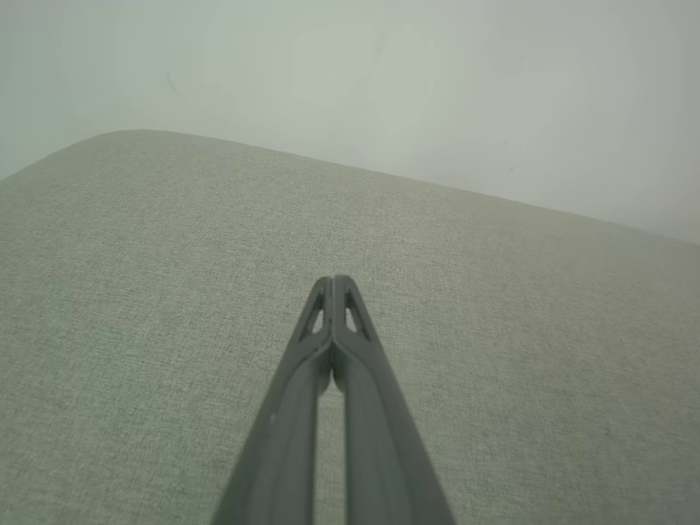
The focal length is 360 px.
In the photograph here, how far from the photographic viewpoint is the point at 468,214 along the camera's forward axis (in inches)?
15.44

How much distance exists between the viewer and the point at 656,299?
1.085 feet

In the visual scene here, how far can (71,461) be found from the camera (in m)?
0.144

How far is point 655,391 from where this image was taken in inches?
9.47

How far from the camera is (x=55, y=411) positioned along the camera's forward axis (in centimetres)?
15.7

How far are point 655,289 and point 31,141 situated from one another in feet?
3.170

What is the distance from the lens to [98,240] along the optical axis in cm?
24.8

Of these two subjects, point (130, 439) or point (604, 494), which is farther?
point (604, 494)

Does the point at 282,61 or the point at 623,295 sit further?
the point at 282,61

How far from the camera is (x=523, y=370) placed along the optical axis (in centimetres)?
23.1

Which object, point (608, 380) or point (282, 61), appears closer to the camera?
point (608, 380)

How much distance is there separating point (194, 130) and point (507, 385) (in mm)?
612

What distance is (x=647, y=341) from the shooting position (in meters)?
0.278

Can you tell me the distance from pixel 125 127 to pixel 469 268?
631 mm

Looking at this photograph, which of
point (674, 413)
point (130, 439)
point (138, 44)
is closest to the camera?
point (130, 439)

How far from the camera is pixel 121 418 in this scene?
16.2cm

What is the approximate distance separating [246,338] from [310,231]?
0.119 meters

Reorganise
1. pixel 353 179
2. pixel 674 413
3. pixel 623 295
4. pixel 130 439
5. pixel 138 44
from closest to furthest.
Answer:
pixel 130 439
pixel 674 413
pixel 623 295
pixel 353 179
pixel 138 44

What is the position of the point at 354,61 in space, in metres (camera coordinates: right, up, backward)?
(0.006, 0.304, -0.549)

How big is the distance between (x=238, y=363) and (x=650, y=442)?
0.248 meters

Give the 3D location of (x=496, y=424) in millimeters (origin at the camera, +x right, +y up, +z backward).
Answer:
(82, -91, -200)

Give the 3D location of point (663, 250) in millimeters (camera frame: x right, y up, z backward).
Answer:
(376, 14, -439)

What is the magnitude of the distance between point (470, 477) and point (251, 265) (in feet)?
0.608
